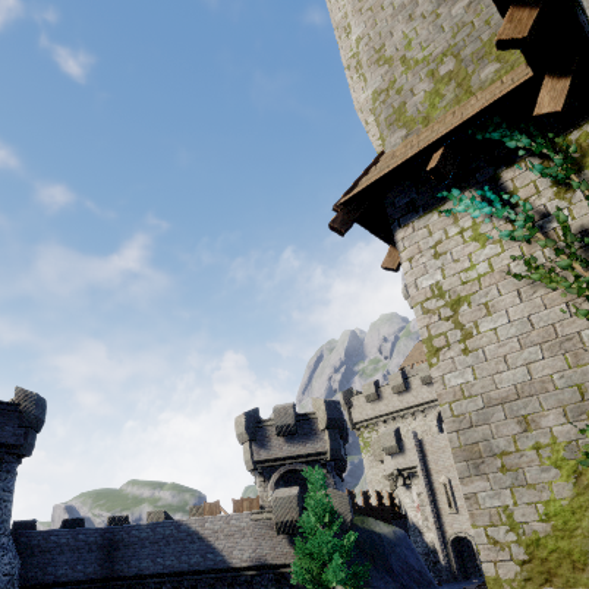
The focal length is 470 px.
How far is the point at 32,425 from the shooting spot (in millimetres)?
22223

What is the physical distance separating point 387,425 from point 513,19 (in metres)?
44.2

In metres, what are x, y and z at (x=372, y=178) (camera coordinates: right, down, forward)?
(1.17, -1.79, 7.87)

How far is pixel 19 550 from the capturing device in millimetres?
21312

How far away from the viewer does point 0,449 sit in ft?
68.3

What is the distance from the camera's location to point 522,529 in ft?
17.5

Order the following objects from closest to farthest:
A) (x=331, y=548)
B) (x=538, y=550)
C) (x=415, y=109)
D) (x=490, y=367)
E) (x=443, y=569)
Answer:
(x=538, y=550), (x=490, y=367), (x=415, y=109), (x=331, y=548), (x=443, y=569)

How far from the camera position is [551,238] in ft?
20.4

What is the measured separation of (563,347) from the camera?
5.72 meters

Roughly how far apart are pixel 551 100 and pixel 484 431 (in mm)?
3970

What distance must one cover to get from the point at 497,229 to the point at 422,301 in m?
1.30

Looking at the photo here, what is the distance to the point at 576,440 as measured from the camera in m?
5.33

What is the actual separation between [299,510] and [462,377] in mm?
19193

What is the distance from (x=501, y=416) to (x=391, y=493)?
128 ft

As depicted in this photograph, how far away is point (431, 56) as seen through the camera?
331 inches

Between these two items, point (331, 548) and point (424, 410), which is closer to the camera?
point (331, 548)

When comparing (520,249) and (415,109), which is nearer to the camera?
(520,249)

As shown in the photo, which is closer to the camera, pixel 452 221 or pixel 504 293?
pixel 504 293

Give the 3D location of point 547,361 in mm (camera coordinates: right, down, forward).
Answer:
(2848, 807, 5777)

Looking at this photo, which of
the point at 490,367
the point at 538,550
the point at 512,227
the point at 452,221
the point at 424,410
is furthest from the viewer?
the point at 424,410

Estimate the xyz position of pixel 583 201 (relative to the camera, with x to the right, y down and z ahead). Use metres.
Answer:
(3.32, -1.04, 6.12)

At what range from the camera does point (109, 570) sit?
23.2 meters

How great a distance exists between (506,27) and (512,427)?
4279mm
